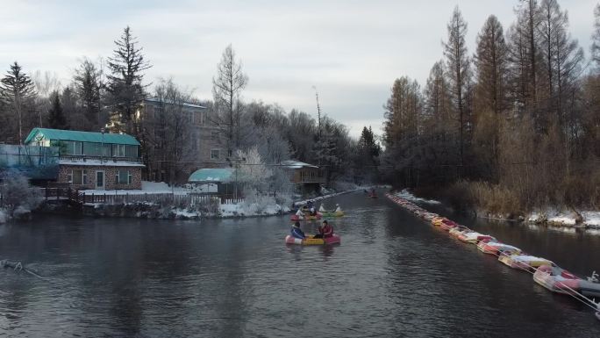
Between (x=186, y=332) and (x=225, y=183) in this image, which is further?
(x=225, y=183)

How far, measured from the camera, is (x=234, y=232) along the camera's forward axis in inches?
1224

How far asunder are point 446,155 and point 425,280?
4569cm

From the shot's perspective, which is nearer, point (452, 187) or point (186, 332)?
point (186, 332)

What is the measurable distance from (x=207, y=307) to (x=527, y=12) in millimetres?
46470

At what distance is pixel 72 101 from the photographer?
77688 millimetres

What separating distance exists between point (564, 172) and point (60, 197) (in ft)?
141

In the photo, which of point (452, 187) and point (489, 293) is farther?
point (452, 187)

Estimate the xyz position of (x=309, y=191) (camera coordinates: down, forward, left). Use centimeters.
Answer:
(372, 7806, -150)

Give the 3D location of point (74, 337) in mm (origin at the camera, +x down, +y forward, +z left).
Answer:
(4020, 11422, 5391)

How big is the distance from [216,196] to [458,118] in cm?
3263

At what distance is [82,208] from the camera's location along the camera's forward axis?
42.5 metres

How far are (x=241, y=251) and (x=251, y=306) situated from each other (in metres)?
9.54

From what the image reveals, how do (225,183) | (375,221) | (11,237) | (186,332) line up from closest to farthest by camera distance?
(186,332) < (11,237) < (375,221) < (225,183)

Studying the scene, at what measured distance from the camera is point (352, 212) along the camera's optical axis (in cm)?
4659

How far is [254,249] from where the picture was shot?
24031mm

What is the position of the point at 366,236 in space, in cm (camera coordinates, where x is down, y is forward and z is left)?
(410, 2906, -402)

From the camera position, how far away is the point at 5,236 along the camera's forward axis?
28562mm

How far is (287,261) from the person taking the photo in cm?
2100

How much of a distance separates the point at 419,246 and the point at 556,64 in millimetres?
31422

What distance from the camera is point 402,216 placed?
42.8 m

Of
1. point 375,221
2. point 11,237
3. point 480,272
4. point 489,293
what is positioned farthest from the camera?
point 375,221

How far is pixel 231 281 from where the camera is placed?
17.2 m
